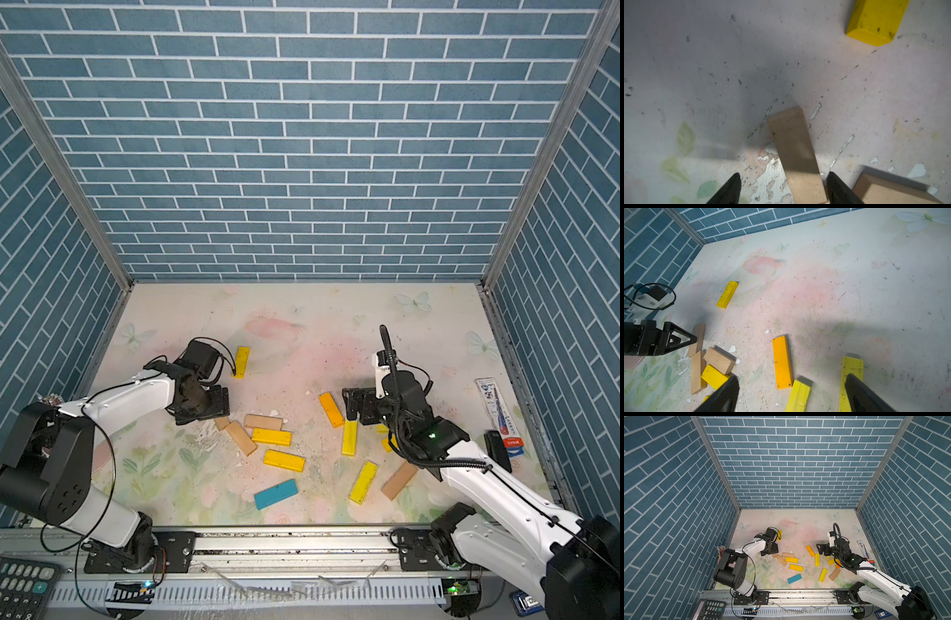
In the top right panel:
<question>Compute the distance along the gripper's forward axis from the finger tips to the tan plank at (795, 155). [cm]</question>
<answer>0.7 cm.</answer>
